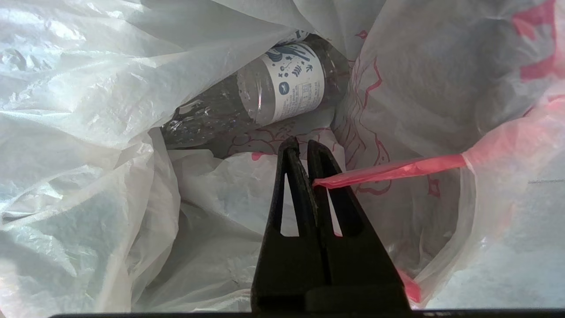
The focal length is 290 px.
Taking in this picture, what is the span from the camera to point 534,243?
0.430 meters

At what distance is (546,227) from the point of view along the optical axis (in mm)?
415

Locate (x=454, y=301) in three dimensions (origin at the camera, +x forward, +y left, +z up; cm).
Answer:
(51.1, -31.5, -25.9)

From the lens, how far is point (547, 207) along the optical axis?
0.397m

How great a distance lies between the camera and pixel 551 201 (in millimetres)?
393

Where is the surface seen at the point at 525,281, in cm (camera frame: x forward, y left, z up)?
(46.9, -40.8, -20.3)

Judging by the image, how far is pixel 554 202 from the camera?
39.3 cm

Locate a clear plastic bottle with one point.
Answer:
(265, 97)

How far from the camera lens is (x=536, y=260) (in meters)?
0.446

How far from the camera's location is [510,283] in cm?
47.5

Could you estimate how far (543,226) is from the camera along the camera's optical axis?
1.360ft
